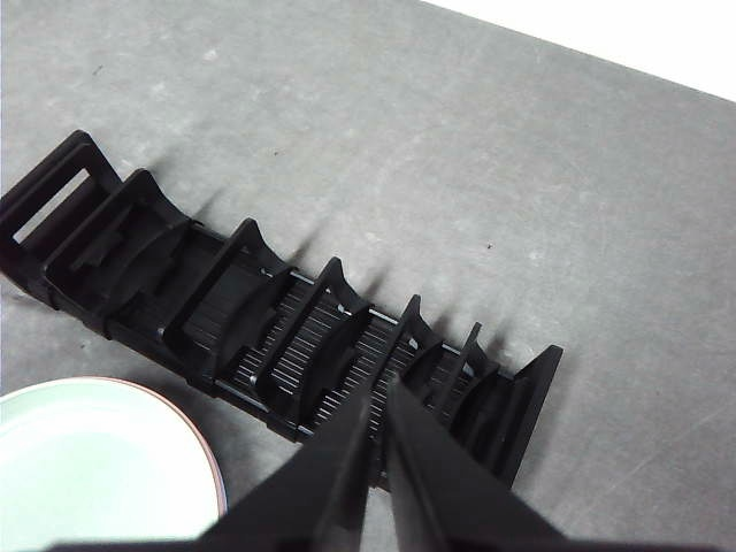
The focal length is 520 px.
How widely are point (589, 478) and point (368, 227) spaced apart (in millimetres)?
262

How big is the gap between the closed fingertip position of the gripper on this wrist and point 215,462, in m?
0.253

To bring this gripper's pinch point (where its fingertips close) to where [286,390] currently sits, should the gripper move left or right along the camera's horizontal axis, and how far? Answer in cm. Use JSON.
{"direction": "left", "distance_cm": 6.3}

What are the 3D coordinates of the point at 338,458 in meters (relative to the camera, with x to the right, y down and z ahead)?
(-0.006, 0.030, 0.085)

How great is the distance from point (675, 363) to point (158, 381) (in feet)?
1.293

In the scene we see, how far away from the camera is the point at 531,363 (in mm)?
341

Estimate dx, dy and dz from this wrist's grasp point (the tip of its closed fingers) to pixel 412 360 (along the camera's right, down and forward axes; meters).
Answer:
(0.024, 0.032, 0.247)

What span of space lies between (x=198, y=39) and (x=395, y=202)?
1.046ft

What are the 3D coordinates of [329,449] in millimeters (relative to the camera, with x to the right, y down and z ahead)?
(-8, 30, 88)

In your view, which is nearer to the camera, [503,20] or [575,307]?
[575,307]

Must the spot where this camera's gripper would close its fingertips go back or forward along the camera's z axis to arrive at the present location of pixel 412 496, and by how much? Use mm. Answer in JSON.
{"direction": "back", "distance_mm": 39}

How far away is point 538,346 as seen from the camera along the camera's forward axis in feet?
1.338

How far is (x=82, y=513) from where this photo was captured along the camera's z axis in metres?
0.339

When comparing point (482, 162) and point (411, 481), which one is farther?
point (482, 162)

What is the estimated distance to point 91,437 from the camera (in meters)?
0.364

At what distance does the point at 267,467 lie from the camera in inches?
14.22

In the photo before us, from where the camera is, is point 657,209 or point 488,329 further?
point 657,209

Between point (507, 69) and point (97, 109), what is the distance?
0.436m

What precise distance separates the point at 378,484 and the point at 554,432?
5.20 inches

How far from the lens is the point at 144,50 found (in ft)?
1.910

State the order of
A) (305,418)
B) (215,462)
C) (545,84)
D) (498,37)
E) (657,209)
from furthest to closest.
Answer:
(498,37)
(545,84)
(657,209)
(305,418)
(215,462)

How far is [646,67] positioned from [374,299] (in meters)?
0.411

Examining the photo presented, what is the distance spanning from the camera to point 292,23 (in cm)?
60.9

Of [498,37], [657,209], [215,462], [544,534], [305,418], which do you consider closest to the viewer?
[544,534]

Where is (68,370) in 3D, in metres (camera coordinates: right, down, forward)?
(-0.234, 0.073, 0.395)

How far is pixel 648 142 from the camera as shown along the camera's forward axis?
0.518 m

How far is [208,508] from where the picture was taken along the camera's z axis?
0.337 metres
